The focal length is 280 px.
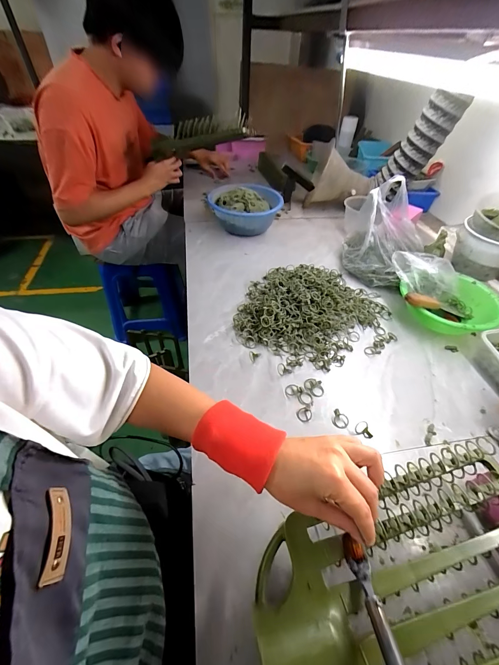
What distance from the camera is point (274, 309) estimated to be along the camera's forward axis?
1.952ft

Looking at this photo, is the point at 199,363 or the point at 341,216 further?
the point at 341,216

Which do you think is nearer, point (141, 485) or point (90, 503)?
point (90, 503)

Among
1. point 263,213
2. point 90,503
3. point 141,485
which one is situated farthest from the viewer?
point 263,213

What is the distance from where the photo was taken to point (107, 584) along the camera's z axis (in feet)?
0.889

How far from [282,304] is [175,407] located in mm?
362

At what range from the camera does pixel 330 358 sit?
1.804 feet

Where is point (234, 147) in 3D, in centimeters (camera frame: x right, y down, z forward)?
(-7.3, -89.2, 135.6)

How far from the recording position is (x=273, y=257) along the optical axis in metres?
0.821

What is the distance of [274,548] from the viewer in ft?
1.007

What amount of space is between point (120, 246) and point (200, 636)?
3.603ft

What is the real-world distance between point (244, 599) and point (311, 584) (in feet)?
0.291

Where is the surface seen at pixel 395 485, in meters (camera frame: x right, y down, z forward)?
(0.174, 0.183, 0.335)

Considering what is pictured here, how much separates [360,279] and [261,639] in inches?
27.10

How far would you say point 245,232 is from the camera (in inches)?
34.15

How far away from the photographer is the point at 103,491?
269 mm

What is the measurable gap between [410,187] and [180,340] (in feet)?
3.985

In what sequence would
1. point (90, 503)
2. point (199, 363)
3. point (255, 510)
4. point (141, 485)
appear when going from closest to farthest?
point (90, 503) < point (255, 510) < point (141, 485) < point (199, 363)

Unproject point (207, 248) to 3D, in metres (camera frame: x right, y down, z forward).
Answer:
(-0.124, -0.247, 0.827)

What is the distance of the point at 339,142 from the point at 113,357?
1407mm

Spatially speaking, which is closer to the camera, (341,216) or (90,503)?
(90,503)

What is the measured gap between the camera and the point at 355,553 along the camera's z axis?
0.294 metres

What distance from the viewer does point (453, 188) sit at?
40.01 inches
